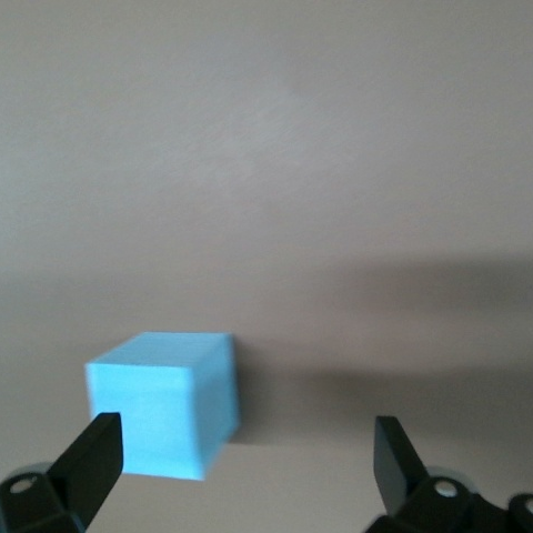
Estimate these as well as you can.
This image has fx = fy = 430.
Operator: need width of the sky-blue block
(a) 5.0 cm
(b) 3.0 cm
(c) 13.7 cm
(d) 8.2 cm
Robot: d
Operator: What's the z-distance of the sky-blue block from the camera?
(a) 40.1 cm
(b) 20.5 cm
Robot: b
